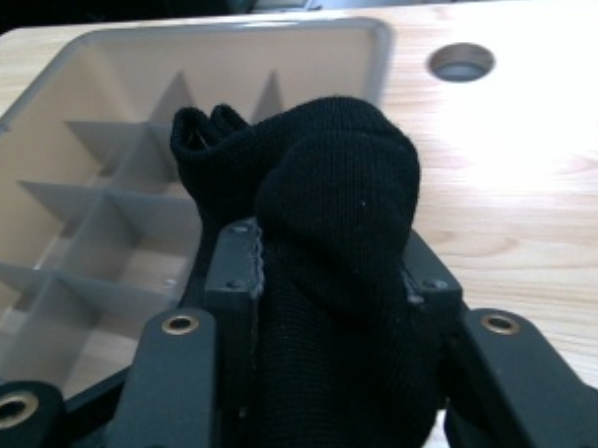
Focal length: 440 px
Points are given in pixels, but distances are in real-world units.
[request] Please give distance of pixel (x=197, y=90) from pixel (x=67, y=45). Answer in a sentence.
[reply] I'd say 103 millimetres.
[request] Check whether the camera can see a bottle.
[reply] No
